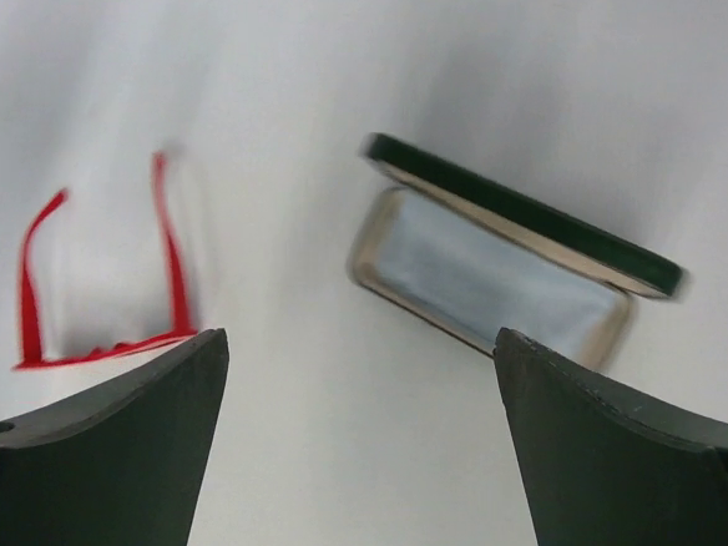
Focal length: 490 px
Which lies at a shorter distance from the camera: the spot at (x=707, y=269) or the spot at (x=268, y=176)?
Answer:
The spot at (x=707, y=269)
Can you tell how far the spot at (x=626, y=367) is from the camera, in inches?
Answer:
10.9 inches
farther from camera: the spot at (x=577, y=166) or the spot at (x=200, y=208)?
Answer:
The spot at (x=200, y=208)
